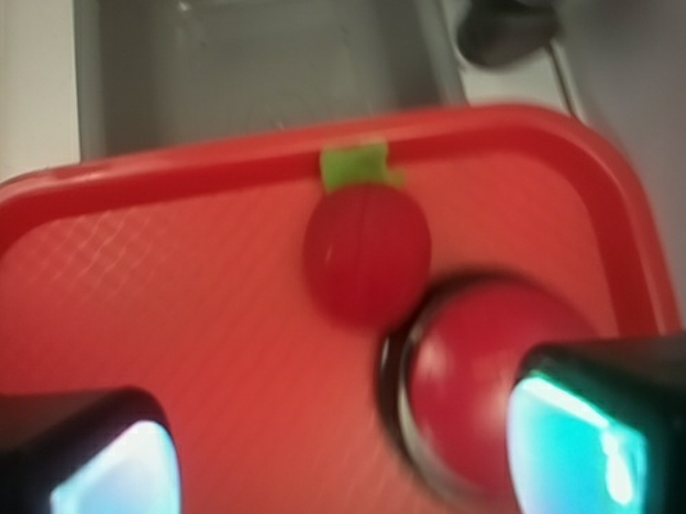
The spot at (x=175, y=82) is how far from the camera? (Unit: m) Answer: roughly 0.260 meters
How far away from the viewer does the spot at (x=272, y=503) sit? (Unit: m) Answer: roughly 0.168 meters
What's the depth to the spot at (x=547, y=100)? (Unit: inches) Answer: roughly 8.3 inches
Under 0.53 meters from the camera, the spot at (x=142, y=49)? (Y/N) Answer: Y
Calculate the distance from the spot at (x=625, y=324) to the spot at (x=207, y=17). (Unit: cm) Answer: roughly 27.5 centimeters
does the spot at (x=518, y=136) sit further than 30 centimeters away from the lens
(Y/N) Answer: N
